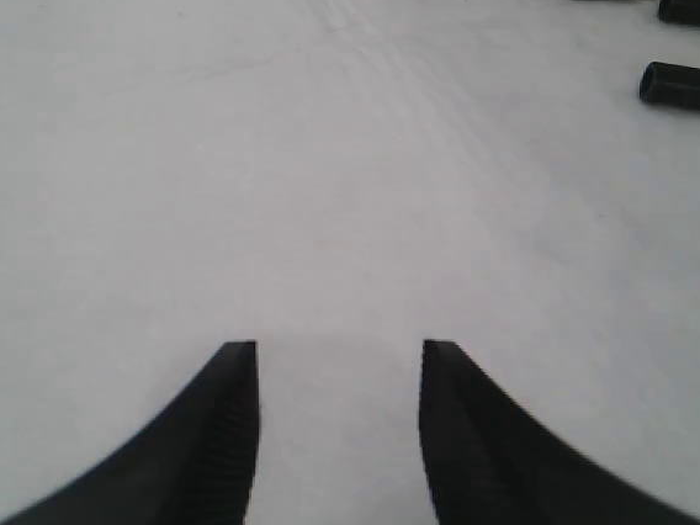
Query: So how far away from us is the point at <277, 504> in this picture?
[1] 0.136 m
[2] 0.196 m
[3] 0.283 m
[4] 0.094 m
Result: 2
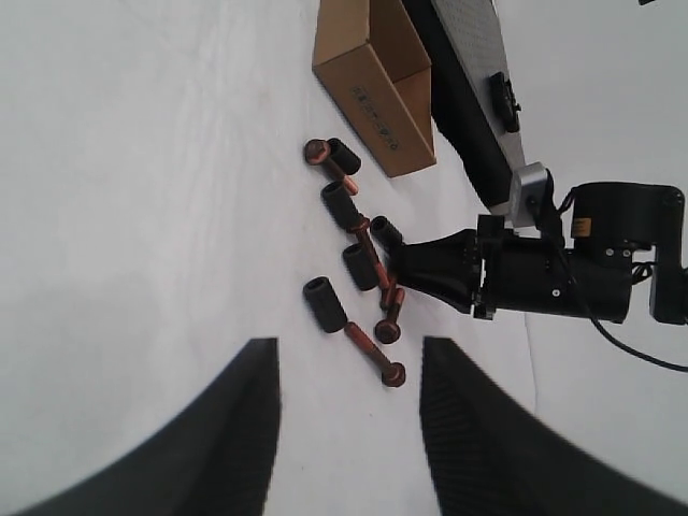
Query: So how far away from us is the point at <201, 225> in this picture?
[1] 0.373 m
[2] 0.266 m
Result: 2
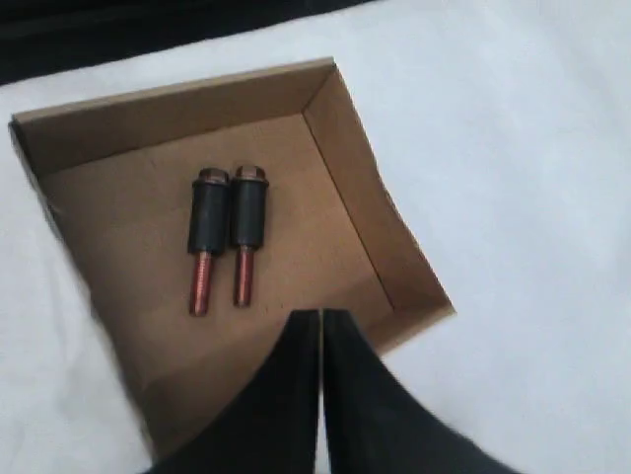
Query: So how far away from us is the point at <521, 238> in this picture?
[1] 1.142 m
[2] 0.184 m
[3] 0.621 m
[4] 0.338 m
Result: 4
